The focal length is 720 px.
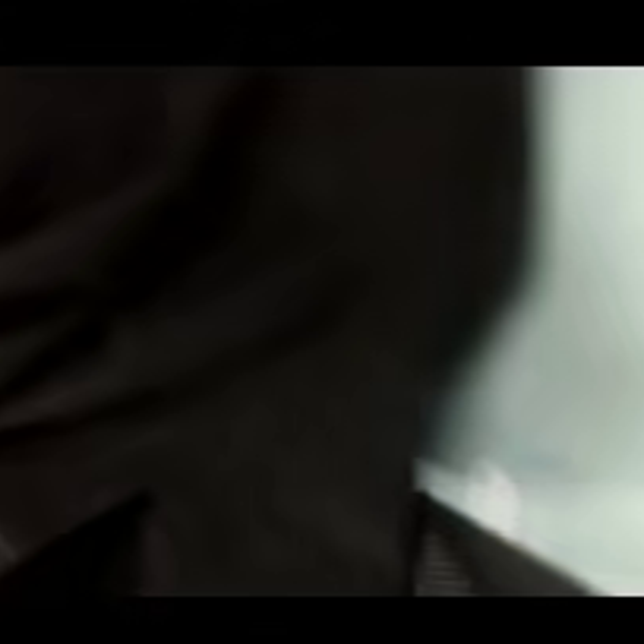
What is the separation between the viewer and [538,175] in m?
0.148

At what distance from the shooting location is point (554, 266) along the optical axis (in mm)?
157

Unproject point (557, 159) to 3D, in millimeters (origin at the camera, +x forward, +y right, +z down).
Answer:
(148, 46, -32)

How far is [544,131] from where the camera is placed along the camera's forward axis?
147 mm

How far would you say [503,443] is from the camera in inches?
7.04

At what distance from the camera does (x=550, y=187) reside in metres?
0.149

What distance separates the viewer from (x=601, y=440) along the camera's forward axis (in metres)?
0.165

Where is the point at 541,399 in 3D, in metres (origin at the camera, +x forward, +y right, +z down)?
(0.169, 0.050, 0.018)

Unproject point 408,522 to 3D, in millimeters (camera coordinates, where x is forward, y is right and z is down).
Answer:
(196, 24, 55)

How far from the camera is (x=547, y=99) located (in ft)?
0.478

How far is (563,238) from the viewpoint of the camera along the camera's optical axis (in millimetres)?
154

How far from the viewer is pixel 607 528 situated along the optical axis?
172mm
